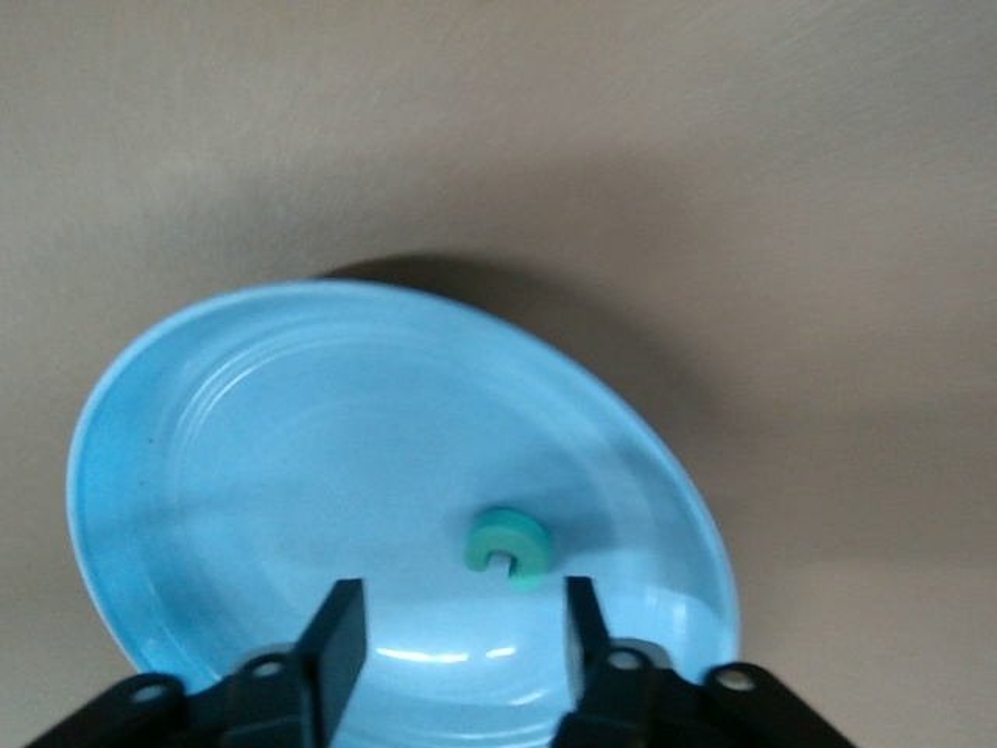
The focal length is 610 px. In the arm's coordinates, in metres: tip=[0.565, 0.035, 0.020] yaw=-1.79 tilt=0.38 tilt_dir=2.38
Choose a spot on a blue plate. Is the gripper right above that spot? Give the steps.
Blue plate: pixel (296, 437)
Going straight down, the gripper lands at: (478, 570)
Offset right in the picture: about -0.056 m
Offset up in the picture: about 0.037 m
Picture right, in the arm's axes = (cos(yaw), sin(yaw)) = (cos(-1.79), sin(-1.79)) = (-0.217, -0.976)
Picture up, in the arm's axes = (-sin(yaw), cos(yaw)) = (0.976, -0.217)
Move = offset right * picture right + offset up * picture up = -0.056 * (-0.217, -0.976) + 0.037 * (0.976, -0.217) = (0.048, 0.047) m
New position = tip + move = (0.565, 0.035) + (0.048, 0.047) = (0.613, 0.082) m
Distance to move = sqrt(0.048^2 + 0.047^2) = 0.067 m
Lined up (within 0.02 m)? 0.067 >= 0.02, so no
